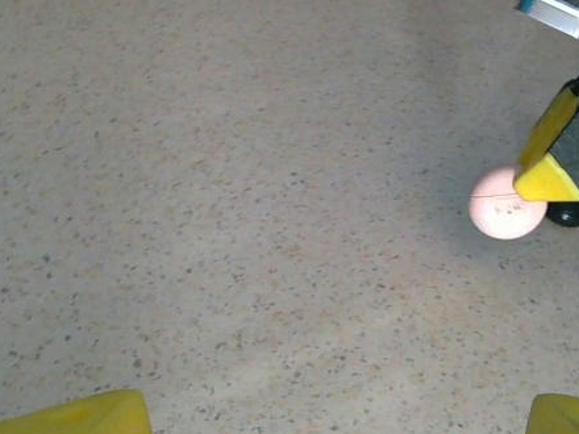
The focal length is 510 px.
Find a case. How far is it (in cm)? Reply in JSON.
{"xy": [498, 208], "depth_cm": 32.4}
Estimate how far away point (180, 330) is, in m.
0.287
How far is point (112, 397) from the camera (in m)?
0.085
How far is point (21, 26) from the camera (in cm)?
40.0
